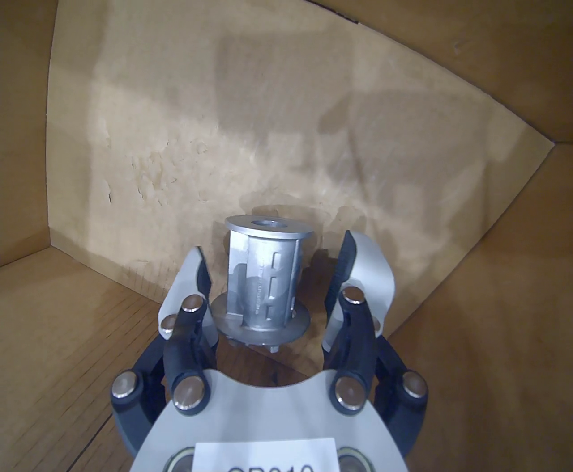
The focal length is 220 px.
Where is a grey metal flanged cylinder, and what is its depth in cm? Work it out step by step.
Pixel: (264, 277)
Endpoints: (258, 345), (270, 217)
Span in pixels = sqrt((270 - 258)^2 + (345 - 217)^2) = 129 px
True span: about 6.0 cm
Distance = focal length * true span / span in pixels = 220 * 6.0 / 129 = 10.2 cm
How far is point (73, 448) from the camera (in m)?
0.09
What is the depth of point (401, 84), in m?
0.10
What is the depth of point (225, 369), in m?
0.16
